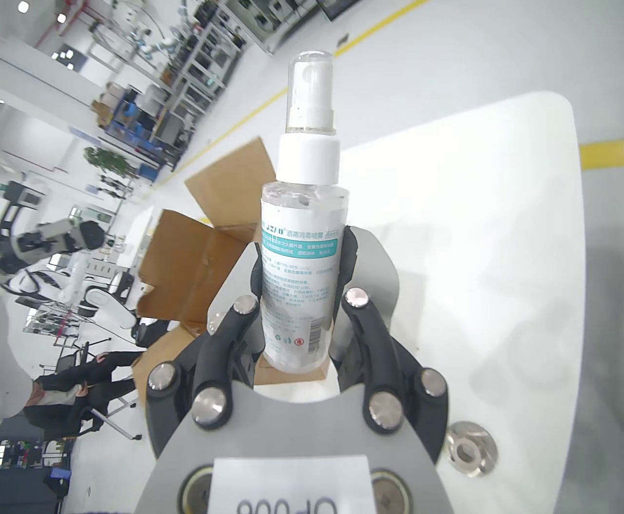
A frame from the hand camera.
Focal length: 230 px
(1) checking depth order, point (444, 35) or point (218, 217) nearer the camera?
Solution: Point (218, 217).
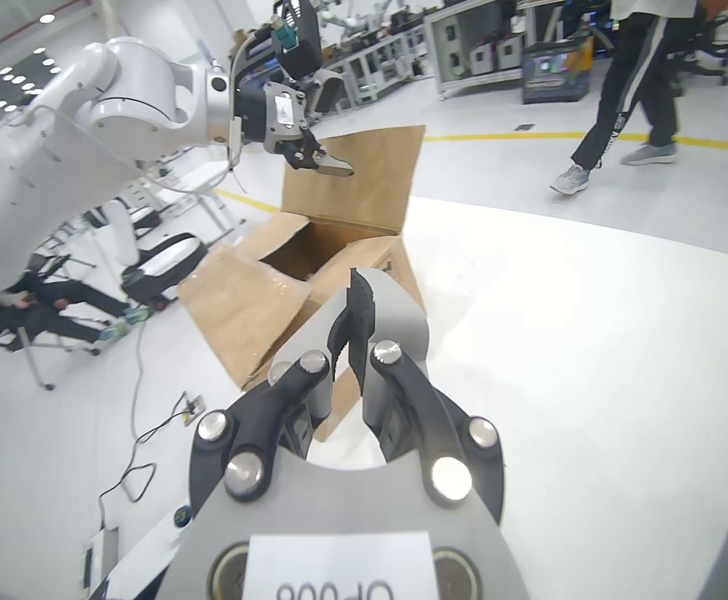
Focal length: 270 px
(2) checking depth order, point (161, 96) or point (60, 461) nearer the camera?
Solution: Point (161, 96).
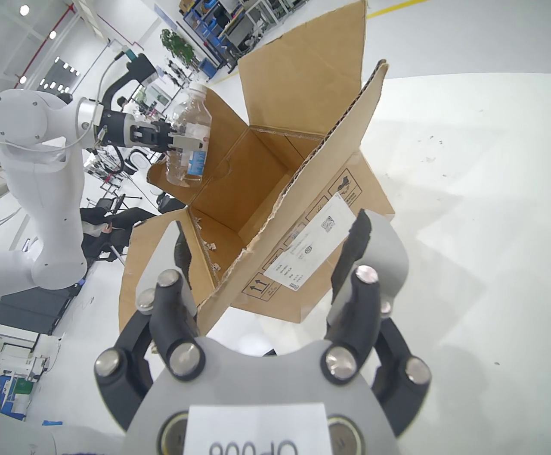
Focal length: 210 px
(3) checking depth order, point (425, 45) or point (111, 340) nearer the camera?
Solution: Point (425, 45).
